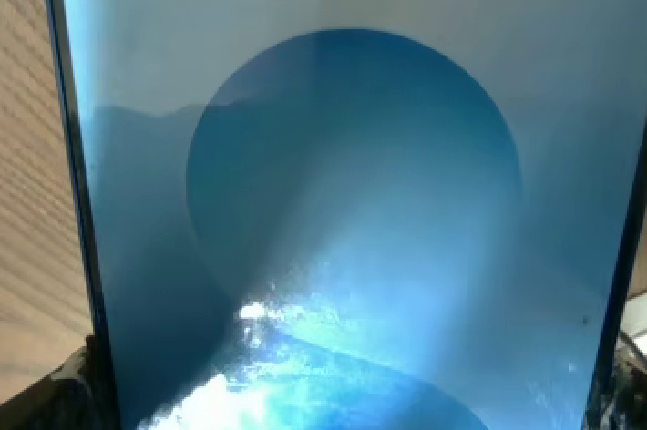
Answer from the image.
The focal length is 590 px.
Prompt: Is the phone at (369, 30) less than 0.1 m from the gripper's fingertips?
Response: yes

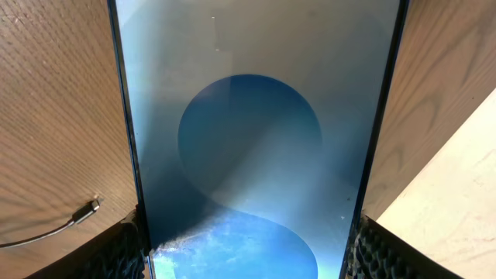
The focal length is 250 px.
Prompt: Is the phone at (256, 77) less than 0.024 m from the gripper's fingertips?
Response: no

